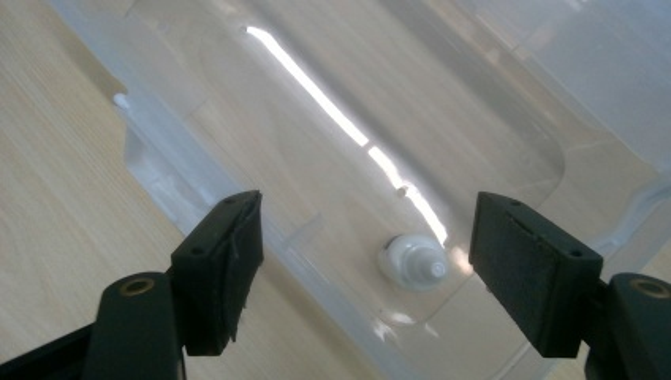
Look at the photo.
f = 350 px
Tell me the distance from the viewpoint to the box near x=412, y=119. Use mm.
244 mm
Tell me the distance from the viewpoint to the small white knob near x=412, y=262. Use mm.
228 mm
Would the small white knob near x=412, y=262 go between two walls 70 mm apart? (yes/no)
yes
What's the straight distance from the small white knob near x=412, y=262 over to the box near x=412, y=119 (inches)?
3.9 in
